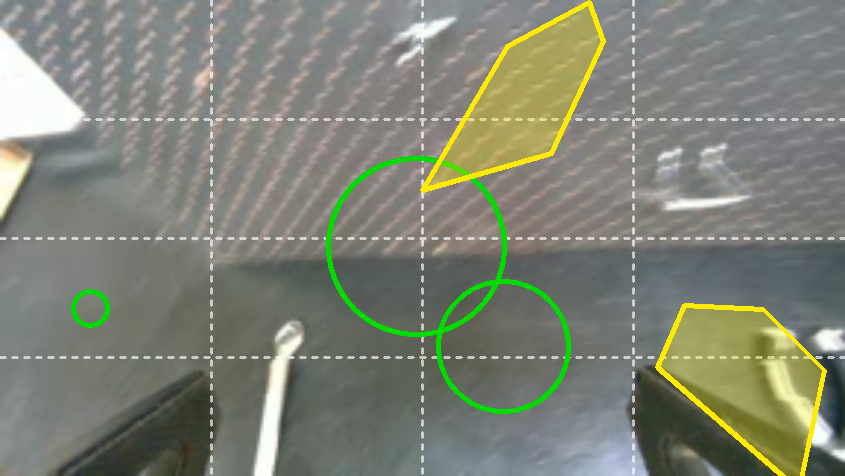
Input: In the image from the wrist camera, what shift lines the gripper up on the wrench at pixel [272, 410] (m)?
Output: The move is 0.143 metres to the left and 0.241 metres down.
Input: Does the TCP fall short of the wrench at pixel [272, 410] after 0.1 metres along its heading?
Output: Yes.
